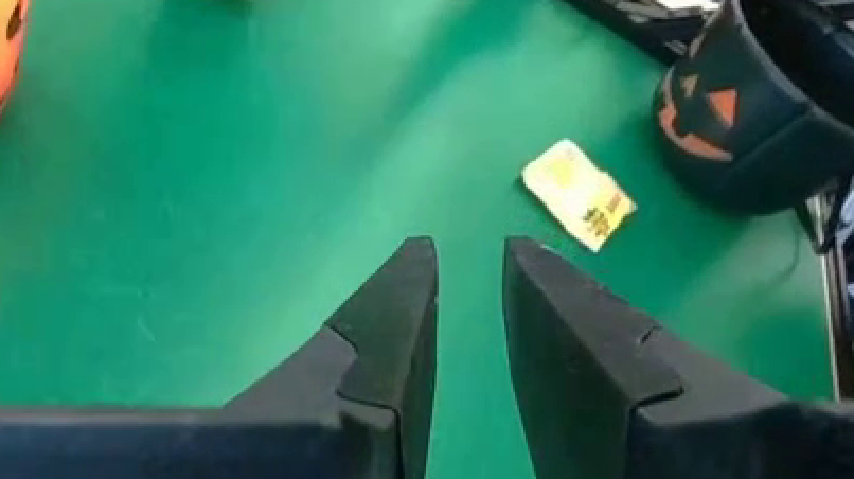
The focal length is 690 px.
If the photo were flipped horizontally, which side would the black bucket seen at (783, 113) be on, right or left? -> Left.
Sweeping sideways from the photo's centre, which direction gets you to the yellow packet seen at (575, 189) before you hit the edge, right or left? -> Right.
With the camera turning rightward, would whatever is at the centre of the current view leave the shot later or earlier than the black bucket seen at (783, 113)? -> Earlier.
